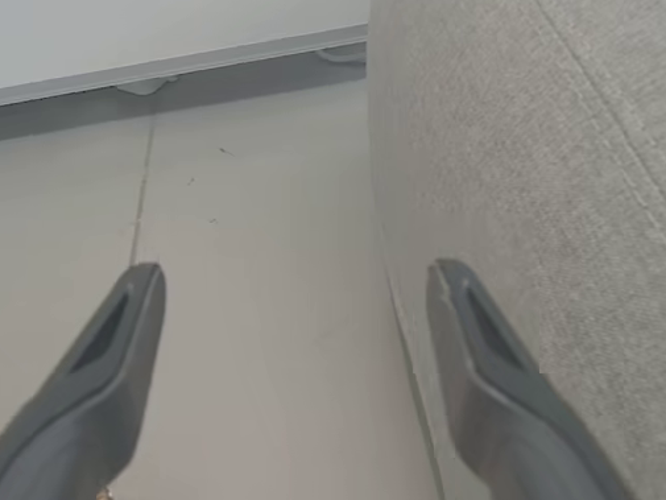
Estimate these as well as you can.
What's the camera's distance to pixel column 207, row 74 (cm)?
79.9cm

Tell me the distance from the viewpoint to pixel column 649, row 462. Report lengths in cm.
13.9cm

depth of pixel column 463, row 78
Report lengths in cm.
23.0cm

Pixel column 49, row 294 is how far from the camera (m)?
0.586m

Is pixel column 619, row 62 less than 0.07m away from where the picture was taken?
nope

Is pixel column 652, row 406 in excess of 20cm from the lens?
nope

